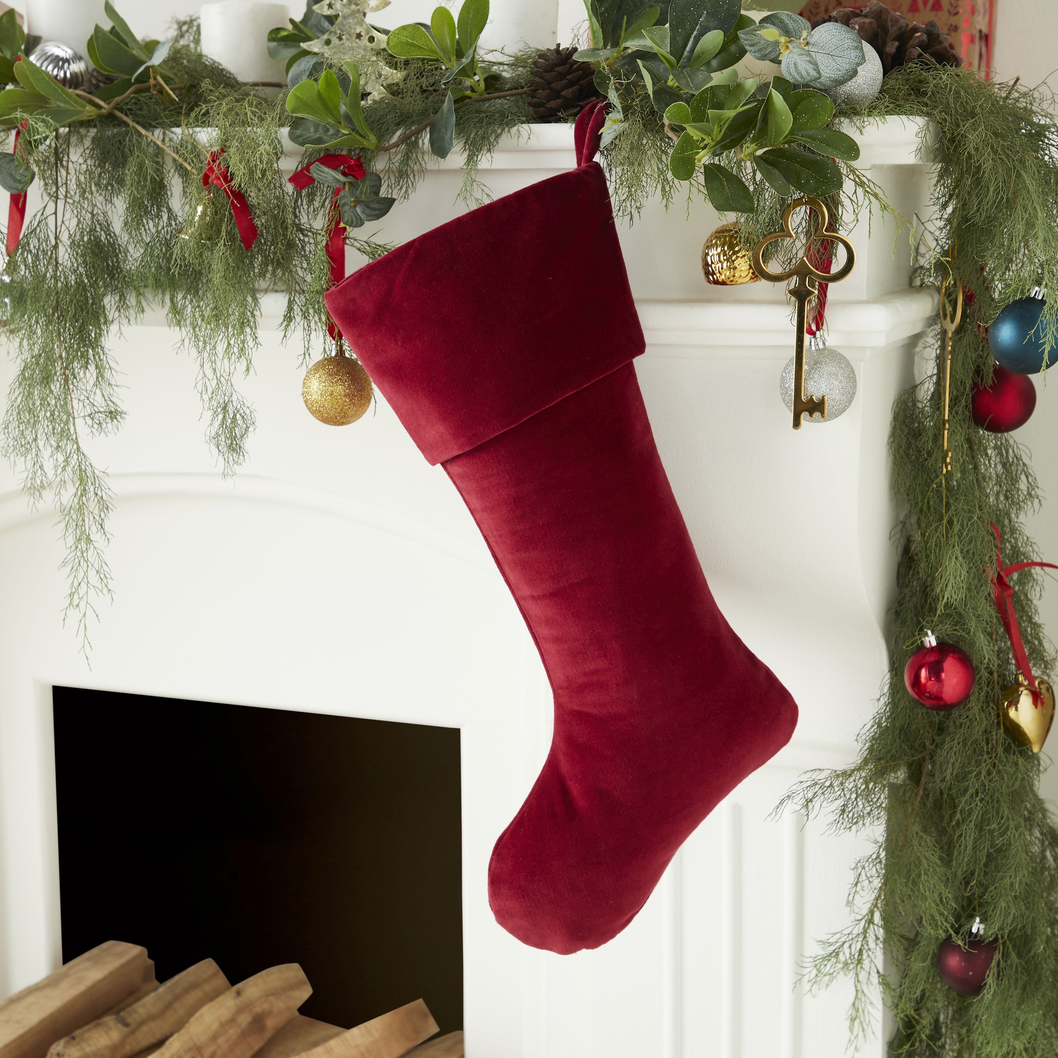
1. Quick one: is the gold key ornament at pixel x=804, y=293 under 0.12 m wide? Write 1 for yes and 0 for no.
1
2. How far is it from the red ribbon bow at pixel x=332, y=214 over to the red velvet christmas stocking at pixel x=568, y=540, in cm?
roughly 27.9 cm
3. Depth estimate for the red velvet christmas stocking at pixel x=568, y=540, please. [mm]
roughly 1023 mm
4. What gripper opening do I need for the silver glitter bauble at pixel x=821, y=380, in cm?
roughly 5.0 cm
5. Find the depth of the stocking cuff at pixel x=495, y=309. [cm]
roughly 98.5 cm
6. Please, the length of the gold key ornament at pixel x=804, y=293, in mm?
roughly 151 mm
